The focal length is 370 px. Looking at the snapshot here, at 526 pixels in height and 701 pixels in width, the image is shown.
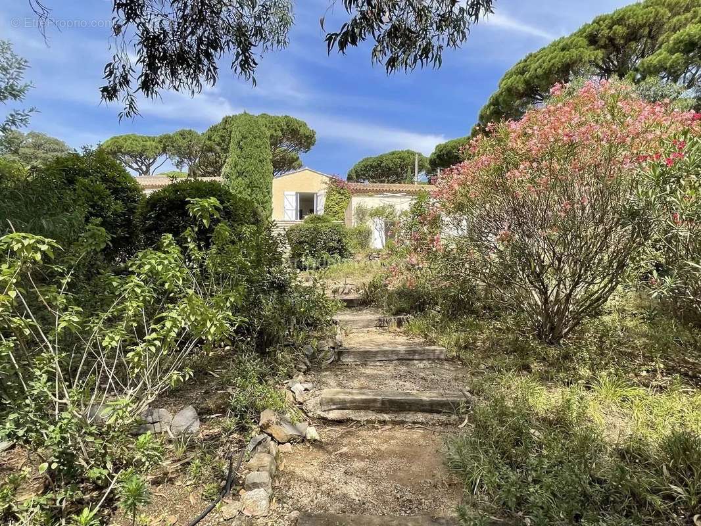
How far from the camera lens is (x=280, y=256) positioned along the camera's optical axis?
4277 mm

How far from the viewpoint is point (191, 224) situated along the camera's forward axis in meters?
4.42

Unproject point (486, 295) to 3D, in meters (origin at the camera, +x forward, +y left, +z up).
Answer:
(4.86, -1.79, -0.43)

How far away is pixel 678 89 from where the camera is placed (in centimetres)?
1048

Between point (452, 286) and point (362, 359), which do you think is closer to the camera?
point (362, 359)

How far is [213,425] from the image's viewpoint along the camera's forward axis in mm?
2637

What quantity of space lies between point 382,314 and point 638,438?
3.68 meters

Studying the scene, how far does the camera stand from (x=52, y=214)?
2.54 m

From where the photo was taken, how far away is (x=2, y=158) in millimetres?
3340

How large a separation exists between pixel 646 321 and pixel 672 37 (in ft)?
40.3

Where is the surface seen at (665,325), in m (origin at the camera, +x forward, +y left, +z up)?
(3.98, -3.39, -0.67)

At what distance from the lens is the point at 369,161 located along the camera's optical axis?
35.6 meters

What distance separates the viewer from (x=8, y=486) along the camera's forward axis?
1.75 meters

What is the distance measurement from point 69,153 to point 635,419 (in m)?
6.48

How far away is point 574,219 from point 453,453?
2.53 m

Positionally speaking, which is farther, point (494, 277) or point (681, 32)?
point (681, 32)

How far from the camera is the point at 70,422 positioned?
168 centimetres

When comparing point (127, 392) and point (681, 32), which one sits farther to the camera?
point (681, 32)

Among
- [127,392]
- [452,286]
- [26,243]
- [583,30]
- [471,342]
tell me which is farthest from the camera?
[583,30]

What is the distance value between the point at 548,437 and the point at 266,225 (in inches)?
136

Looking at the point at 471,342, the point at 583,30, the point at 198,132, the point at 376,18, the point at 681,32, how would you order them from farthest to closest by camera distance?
the point at 198,132, the point at 583,30, the point at 681,32, the point at 471,342, the point at 376,18

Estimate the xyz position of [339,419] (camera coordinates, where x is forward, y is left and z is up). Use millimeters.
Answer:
(2902, 85, -1230)

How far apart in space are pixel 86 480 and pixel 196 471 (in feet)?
1.78
